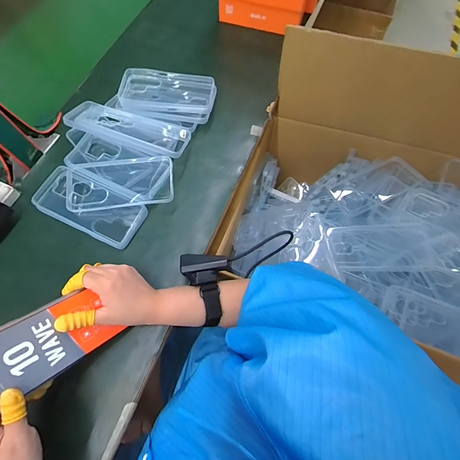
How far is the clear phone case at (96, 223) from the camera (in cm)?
44.9
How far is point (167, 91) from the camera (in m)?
0.519
